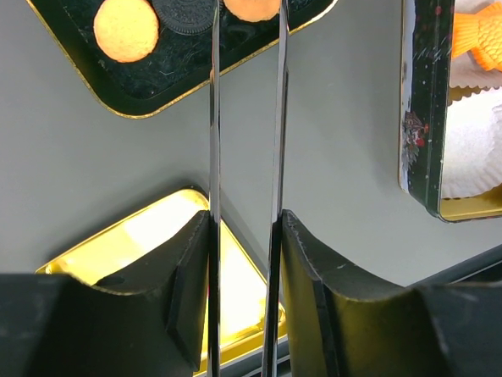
(1) Is the orange cookie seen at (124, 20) lost if only the right half of the frame is kept?
Solution: yes
(2) If the robot grabbed at the view's centre and missed the orange cookie, which way should the next attempt move, left or right?
Solution: left
